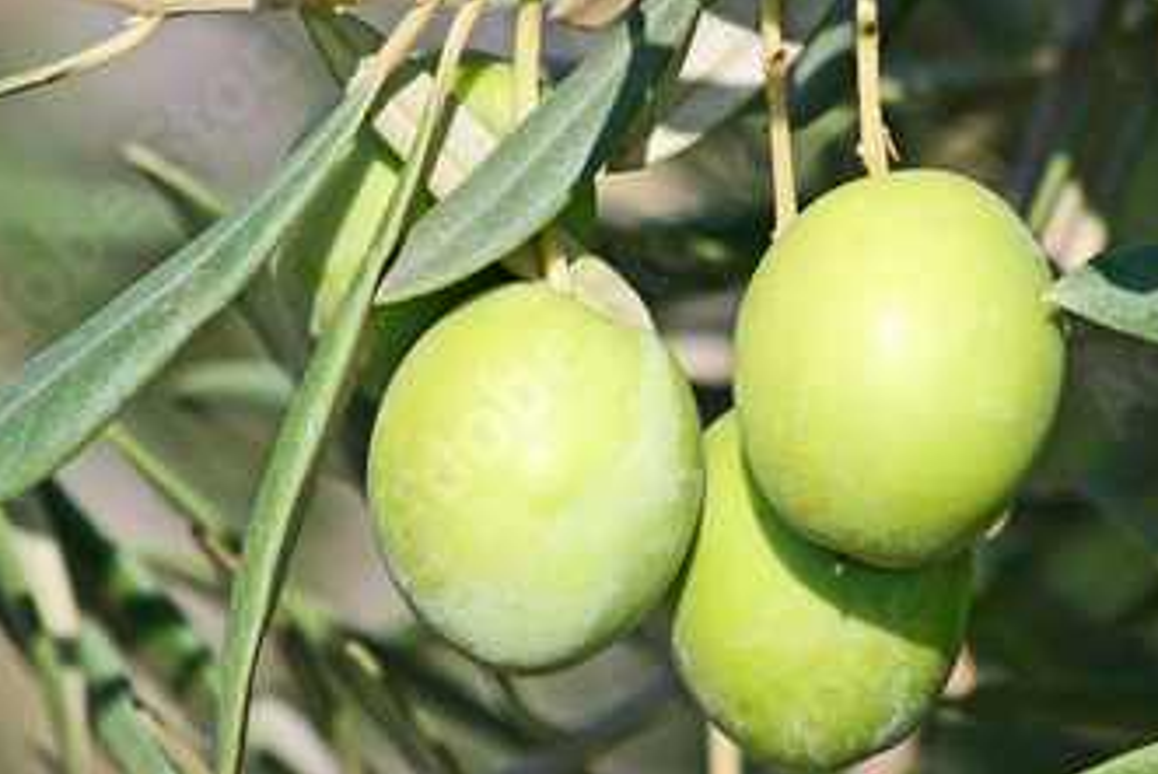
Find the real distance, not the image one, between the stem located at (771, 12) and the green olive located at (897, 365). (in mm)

Looks like 26 mm.

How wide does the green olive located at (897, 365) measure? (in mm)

It's about 20 mm across.

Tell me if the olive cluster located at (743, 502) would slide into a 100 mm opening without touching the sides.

Yes.

